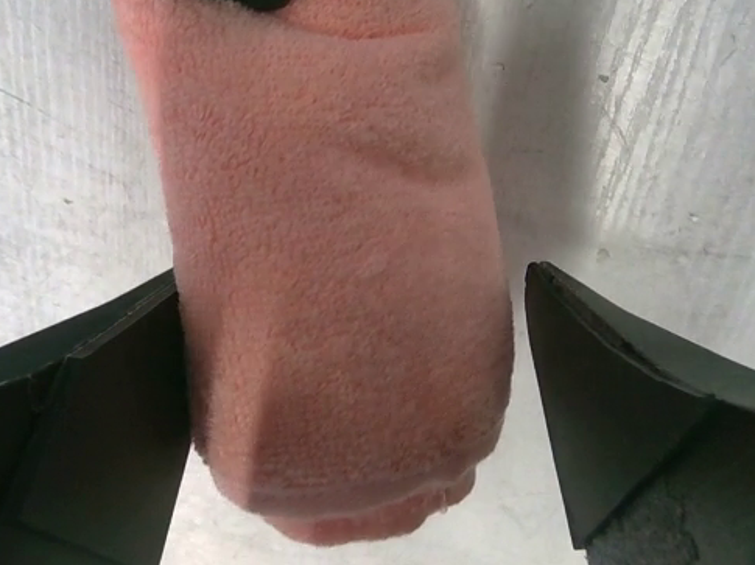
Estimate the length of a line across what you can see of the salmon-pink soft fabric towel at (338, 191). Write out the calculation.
Real span ~ 6.4 cm
Edge pixels: (170, 223), (485, 164)
Span in the image = sqrt((485 - 170)**2 + (223 - 164)**2) = 320 px
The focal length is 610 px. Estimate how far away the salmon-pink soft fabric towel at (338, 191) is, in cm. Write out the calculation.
Depth = focal length * real span / span in the image = 610 * 6.4 / 320 = 12.2 cm
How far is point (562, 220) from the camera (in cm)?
16.9
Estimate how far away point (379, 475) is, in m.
0.111
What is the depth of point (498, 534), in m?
0.219
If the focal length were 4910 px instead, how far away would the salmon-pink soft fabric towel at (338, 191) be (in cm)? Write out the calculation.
Depth = focal length * real span / span in the image = 4910 * 6.4 / 320 = 98.2 cm
